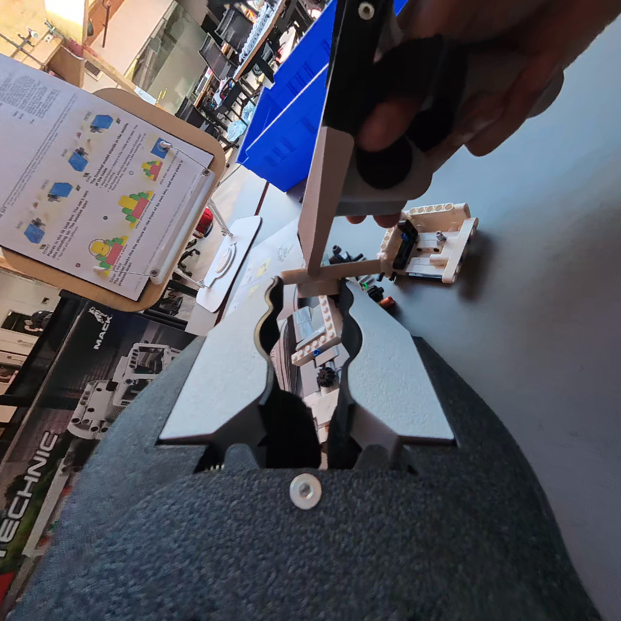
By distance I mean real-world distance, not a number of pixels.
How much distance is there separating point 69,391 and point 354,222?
1.364ft

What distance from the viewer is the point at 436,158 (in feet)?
0.476

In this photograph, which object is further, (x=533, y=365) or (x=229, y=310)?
(x=229, y=310)

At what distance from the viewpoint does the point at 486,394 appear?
0.546 feet

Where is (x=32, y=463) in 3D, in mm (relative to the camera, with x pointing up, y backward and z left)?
(-176, -300, 320)

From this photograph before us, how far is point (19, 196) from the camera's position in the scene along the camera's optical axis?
15.85 inches

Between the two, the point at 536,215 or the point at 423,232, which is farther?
the point at 423,232

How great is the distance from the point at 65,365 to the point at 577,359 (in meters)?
0.518

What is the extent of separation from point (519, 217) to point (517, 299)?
6.6 cm

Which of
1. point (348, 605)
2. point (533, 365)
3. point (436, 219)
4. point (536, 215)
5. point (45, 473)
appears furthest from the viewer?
point (45, 473)

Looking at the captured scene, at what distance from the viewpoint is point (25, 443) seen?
30.1 cm

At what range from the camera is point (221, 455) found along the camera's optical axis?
0.064 metres

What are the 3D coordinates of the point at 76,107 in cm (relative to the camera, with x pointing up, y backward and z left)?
(33.2, -42.6, 38.2)

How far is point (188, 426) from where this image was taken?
0.065 meters

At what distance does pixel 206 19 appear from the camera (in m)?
4.969

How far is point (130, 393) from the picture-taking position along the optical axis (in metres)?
0.388

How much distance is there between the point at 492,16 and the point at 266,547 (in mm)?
182

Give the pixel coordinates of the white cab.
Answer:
(316, 332)
